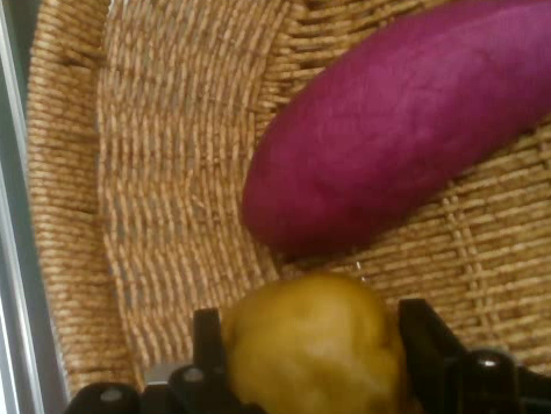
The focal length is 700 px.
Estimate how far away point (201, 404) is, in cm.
12.6
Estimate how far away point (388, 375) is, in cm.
16.0
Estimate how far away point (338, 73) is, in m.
0.191
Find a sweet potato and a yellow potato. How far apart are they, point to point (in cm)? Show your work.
Sweet potato: at (405, 120), depth: about 18.0 cm
Yellow potato: at (317, 370), depth: about 16.0 cm
Offset across the image: about 6.5 cm
Depth offset = 18.0 - 16.0 = 2.0 cm
Total distance = sqrt(offset across the image^2 + depth offset^2) = sqrt(6.5^2 + 2.0^2) = 6.8 cm
